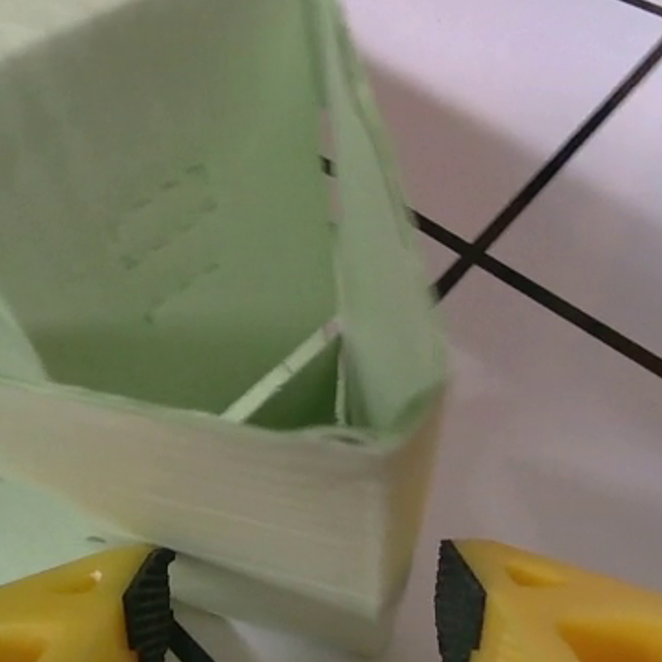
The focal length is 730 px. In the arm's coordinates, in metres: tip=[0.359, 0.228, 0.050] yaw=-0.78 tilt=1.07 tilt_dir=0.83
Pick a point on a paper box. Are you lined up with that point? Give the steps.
Paper box: at (109, 63)
Going straight down, the gripper lands at: (320, 642)
Error right in the image ~ -0.010 m
Error up in the image ~ 0.024 m
Image right, in the arm's axes = (cos(yaw), sin(yaw)) = (cos(-0.78), sin(-0.78)) = (0.711, -0.703)
Image up, in the arm's axes = (-sin(yaw), cos(yaw)) = (0.703, 0.711)
Move = error right * image right + error up * image up = -0.010 * (0.711, -0.703) + 0.024 * (0.703, 0.711) = (0.010, 0.024) m
New position = tip + move = (0.359, 0.228) + (0.010, 0.024) = (0.369, 0.252) m
Length of the move = sqrt(0.010**2 + 0.024**2) = 0.026 m
Lined up (within 0.02 m)? 0.026 >= 0.02, so no
